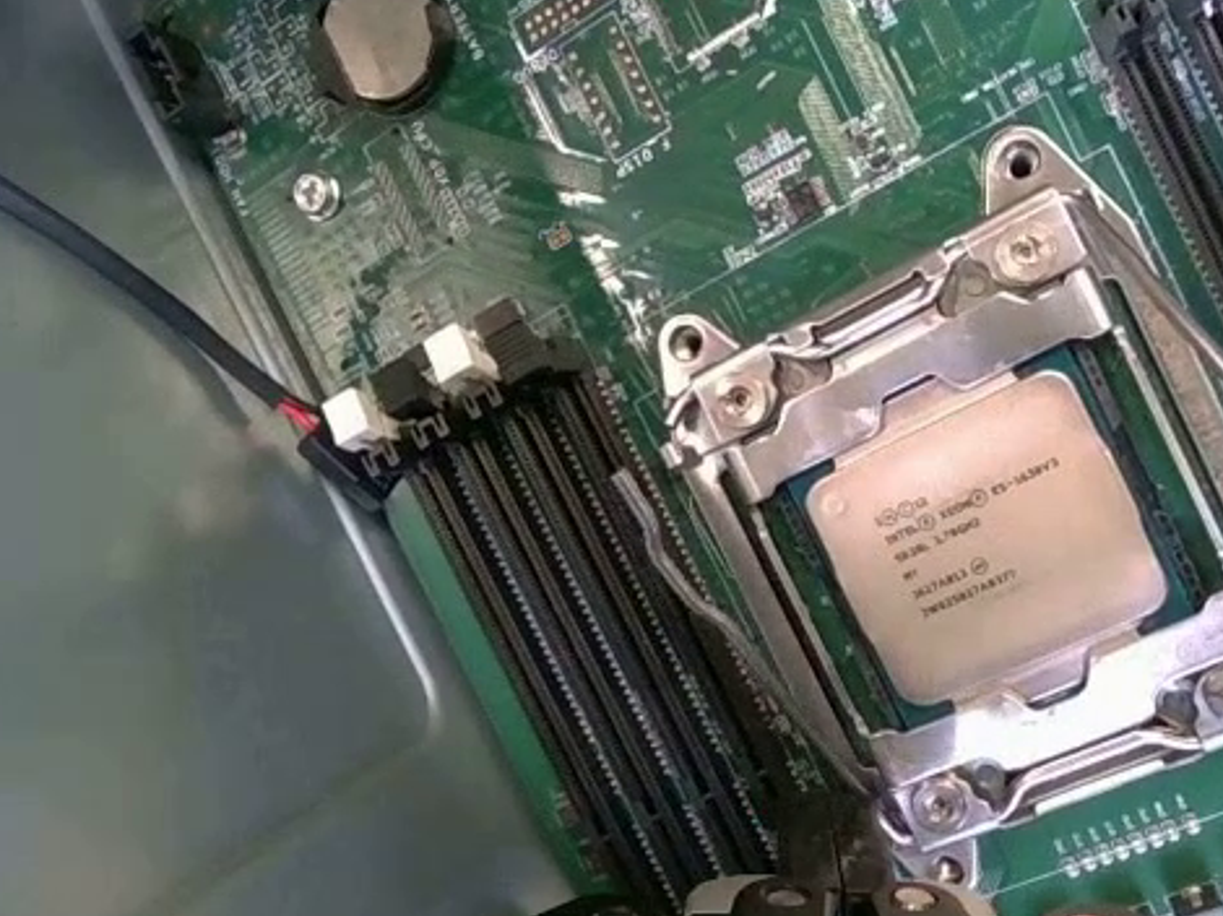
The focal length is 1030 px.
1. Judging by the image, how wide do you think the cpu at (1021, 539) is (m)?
0.04
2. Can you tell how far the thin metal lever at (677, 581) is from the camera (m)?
0.17
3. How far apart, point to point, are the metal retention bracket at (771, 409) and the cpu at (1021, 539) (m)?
0.04
